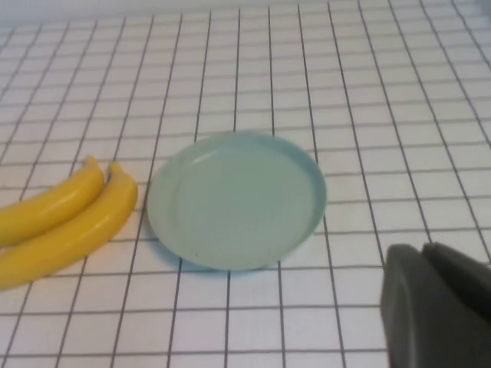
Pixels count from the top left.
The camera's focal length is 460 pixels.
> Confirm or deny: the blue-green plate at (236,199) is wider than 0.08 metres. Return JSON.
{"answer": true}
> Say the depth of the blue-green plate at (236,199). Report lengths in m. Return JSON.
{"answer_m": 0.503}
